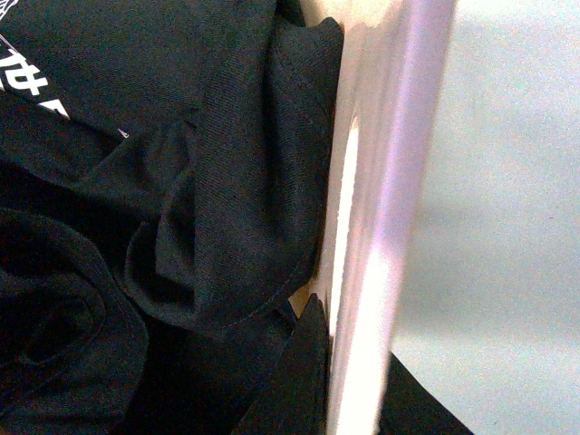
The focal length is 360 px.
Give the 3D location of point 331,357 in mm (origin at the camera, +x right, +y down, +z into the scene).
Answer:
(9, 30, 78)

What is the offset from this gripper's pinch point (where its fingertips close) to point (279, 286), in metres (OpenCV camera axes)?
(-0.011, -0.001, 0.017)

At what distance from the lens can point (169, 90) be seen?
149 mm

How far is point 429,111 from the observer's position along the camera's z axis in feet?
0.204

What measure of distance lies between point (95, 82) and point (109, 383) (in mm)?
153

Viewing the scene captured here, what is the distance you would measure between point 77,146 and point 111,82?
5.1cm

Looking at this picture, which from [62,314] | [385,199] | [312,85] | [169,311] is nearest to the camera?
[385,199]

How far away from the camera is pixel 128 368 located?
0.627 ft

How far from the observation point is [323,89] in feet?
0.350

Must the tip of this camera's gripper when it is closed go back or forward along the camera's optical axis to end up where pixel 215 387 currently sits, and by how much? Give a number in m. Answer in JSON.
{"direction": "forward", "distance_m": 0.087}

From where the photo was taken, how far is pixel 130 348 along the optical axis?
0.192 meters

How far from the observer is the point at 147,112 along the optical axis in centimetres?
16.2

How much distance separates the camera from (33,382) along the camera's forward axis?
191 millimetres

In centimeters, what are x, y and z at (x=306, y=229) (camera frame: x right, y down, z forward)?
(0.5, 0.2, 11.1)

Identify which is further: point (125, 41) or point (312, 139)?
point (125, 41)

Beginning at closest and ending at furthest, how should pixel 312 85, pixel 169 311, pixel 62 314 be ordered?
pixel 312 85 → pixel 169 311 → pixel 62 314

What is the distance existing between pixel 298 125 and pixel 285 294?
0.055m

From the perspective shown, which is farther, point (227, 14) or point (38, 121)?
point (38, 121)

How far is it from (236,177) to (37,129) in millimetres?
148

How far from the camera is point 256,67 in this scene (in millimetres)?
104

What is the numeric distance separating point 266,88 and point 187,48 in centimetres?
5.2

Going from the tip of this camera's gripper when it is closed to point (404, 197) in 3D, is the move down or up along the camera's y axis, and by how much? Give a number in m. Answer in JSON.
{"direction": "up", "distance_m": 0.027}

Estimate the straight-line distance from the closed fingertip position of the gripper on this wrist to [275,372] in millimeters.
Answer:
33

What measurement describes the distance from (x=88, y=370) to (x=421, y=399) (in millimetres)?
191

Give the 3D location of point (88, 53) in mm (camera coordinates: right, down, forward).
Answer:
(-86, -72, 153)

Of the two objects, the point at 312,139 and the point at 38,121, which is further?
the point at 38,121

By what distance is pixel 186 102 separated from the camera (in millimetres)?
148
